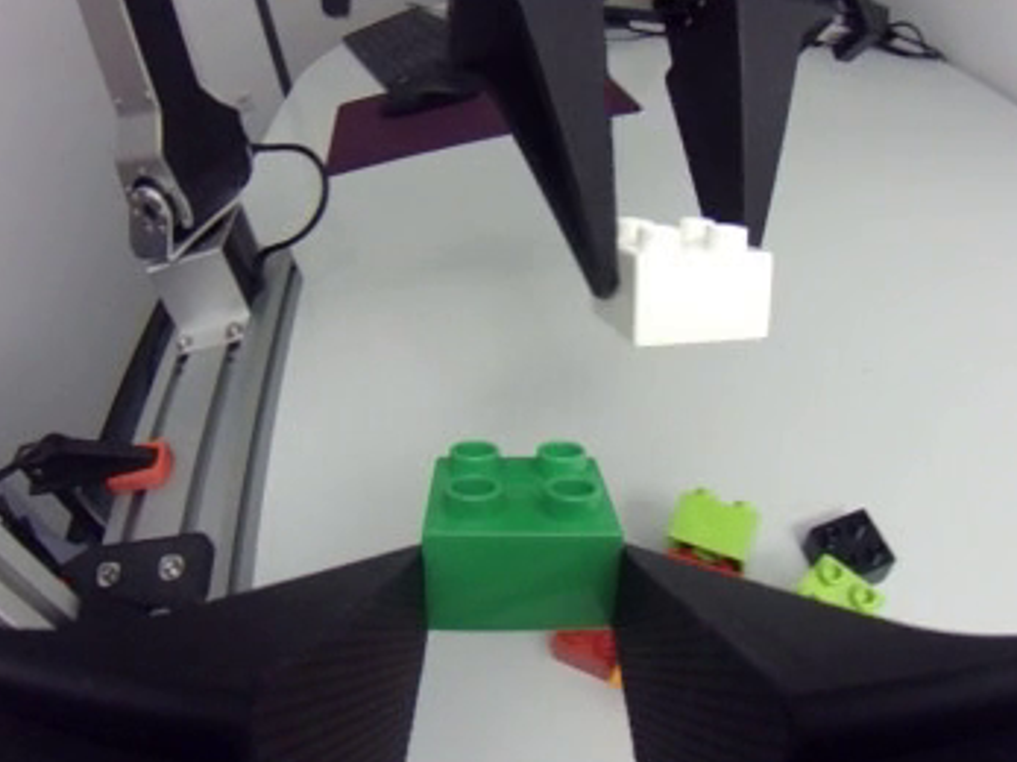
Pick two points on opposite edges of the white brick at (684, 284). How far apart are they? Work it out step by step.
Actual size ≈ 2.6 cm
Opposite edges: (684, 218), (684, 344)
Size in the image = 344 - 218 = 126 px
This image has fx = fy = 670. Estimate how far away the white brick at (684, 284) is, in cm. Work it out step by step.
Distance from the camera = focal length · actual size / size in the image = 670 · 2.6 / 126 = 13.8 cm
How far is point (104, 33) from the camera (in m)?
0.286
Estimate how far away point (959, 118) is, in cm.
62.1
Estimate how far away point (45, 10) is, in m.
1.250
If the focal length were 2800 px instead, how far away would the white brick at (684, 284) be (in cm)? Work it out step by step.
Distance from the camera = focal length · actual size / size in the image = 2800 · 2.6 / 126 = 57.8 cm
